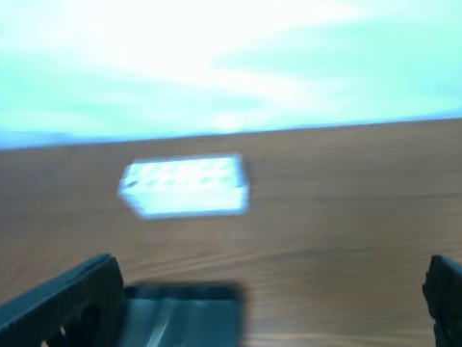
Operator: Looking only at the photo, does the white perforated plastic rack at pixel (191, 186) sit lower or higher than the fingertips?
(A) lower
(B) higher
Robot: B
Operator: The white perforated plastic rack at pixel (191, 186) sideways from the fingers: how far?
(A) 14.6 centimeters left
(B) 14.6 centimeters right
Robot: A
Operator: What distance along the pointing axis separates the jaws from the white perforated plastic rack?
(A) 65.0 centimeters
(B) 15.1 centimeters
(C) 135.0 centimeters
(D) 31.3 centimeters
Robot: D
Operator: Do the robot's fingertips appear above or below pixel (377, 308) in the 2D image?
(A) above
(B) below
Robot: A
